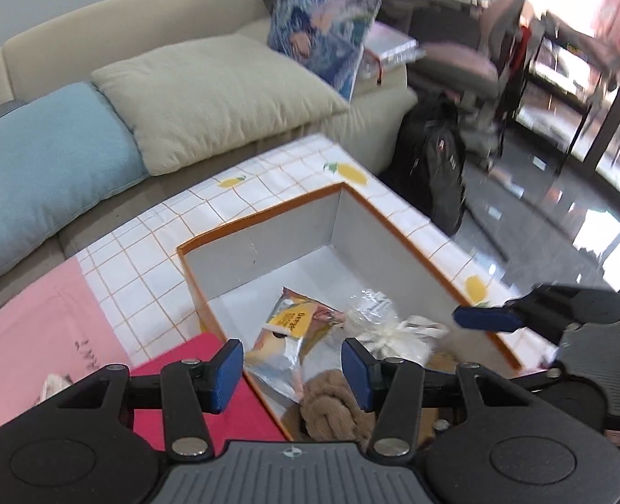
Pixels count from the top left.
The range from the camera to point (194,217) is 19.3 in.
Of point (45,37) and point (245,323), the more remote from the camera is point (45,37).
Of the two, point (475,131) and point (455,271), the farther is point (475,131).
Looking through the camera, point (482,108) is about 55.8 in away.
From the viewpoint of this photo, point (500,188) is 53.5 in away.
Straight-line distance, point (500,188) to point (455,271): 44.4 in.
